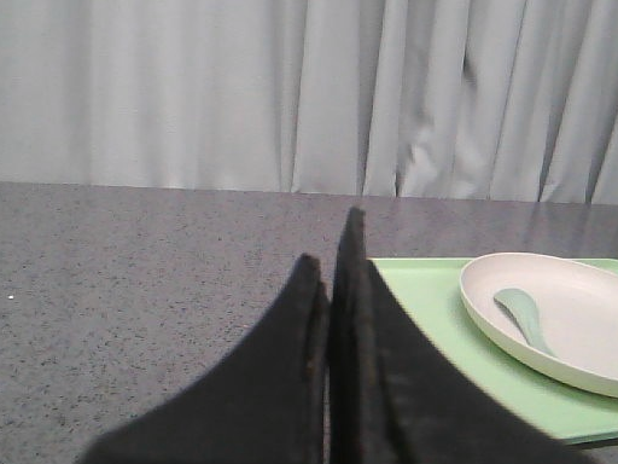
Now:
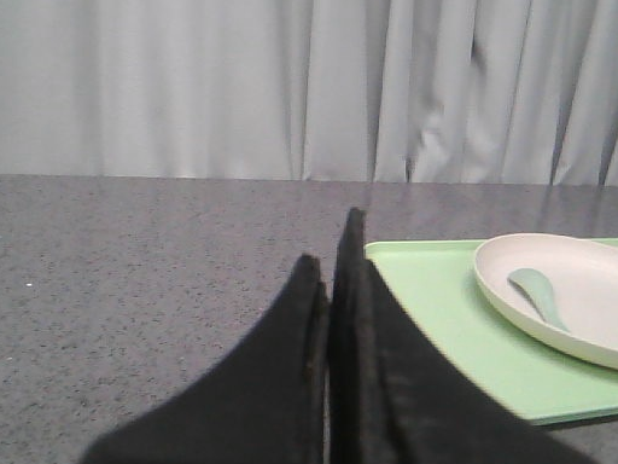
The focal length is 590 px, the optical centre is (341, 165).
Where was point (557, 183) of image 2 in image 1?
[544, 200]
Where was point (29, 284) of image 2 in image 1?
[11, 296]
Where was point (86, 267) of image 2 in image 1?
[69, 280]
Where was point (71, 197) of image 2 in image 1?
[57, 206]
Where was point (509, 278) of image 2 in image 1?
[495, 298]
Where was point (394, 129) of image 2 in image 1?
[384, 143]
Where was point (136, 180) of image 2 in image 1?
[124, 189]
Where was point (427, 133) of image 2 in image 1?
[417, 147]
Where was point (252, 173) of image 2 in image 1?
[241, 184]
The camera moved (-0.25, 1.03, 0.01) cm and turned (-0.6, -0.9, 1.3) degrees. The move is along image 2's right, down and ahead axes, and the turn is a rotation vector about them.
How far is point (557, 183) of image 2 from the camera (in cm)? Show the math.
Same point in image 1: (544, 200)
Lens distortion: small
Corrected for the turn = (544, 200) rotated by (0.6, 0.9, -1.3) degrees = (555, 189)
Parallax in y = 189 - 183 = 6 px, too small to triangulate
Estimated depth ~ 99.0 cm
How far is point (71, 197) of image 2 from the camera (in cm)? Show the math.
Same point in image 1: (57, 206)
Lens distortion: small
Corrected for the turn = (57, 206) rotated by (0.6, 0.9, -1.3) degrees = (69, 206)
Parallax in y = 206 - 197 = 9 px, too small to triangulate
Estimated depth ~ 68.0 cm
